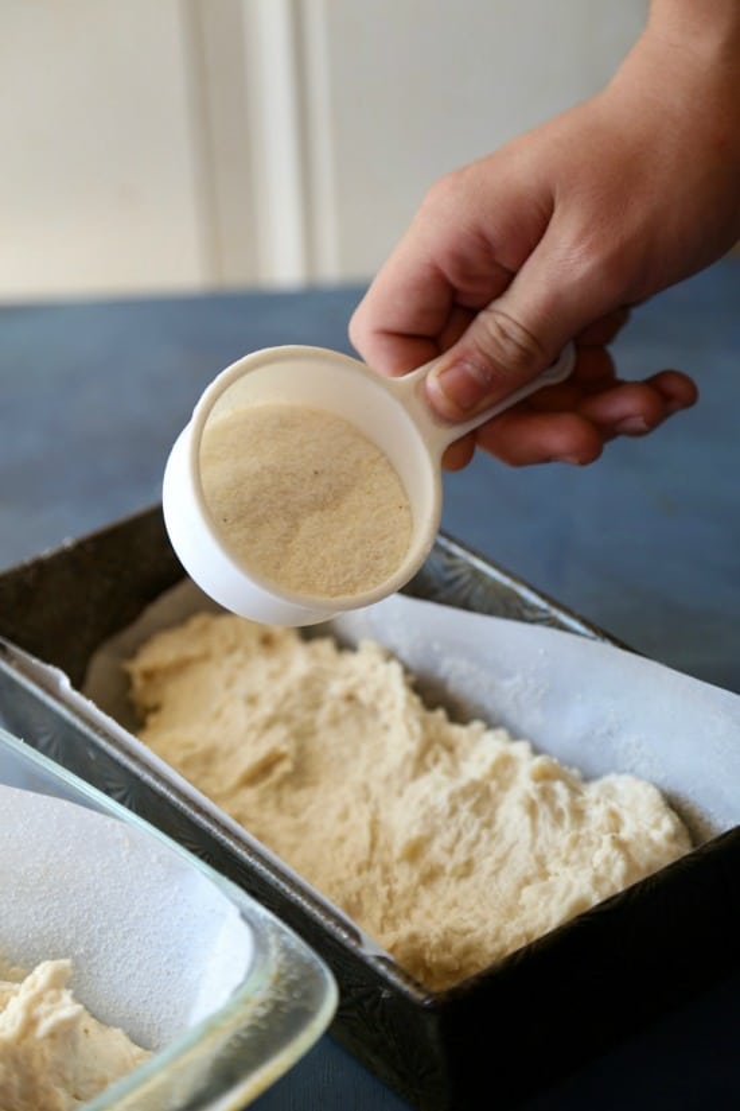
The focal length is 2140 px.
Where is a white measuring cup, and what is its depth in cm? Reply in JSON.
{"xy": [337, 397], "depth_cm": 55.6}
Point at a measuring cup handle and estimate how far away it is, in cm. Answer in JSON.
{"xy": [456, 430], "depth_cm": 57.0}
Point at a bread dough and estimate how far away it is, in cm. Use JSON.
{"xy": [390, 792], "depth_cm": 58.8}
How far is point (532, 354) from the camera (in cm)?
59.2
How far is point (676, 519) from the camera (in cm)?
73.5
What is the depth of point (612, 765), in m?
0.590
